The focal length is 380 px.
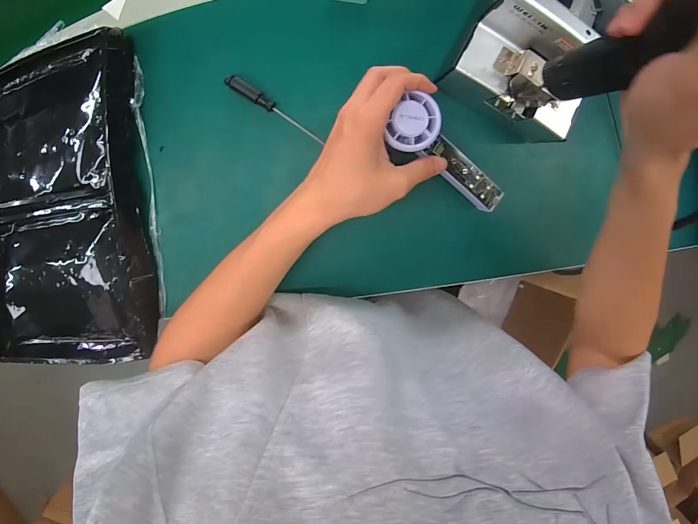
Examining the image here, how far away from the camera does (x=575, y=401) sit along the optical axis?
0.834 ft

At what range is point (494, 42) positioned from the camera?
0.27m

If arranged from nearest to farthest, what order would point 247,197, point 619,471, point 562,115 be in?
point 619,471, point 562,115, point 247,197

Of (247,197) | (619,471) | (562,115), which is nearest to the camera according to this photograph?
(619,471)

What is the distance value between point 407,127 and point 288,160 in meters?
0.13

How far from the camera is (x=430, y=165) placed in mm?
318

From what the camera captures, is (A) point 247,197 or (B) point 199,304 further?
(A) point 247,197

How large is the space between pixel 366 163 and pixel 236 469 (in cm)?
23.6

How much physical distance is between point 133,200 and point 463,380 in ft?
1.22

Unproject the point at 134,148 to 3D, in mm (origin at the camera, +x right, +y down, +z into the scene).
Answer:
(-227, -118, 335)

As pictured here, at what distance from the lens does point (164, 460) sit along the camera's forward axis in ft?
0.62

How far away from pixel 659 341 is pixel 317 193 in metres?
1.92

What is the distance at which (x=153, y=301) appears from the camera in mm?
382

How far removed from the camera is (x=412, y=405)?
0.26 metres

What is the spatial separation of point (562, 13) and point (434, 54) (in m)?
0.15

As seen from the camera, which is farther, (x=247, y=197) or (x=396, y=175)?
(x=247, y=197)

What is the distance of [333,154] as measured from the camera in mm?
291

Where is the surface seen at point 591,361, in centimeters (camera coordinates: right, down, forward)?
(22.6, 9.4, 28.8)

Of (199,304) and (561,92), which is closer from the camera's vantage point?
(561,92)

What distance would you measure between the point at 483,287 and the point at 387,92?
1.00 metres

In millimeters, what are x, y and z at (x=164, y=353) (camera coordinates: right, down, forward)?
(-179, 87, 323)

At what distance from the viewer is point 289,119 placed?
0.35 meters

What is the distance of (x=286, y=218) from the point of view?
301mm
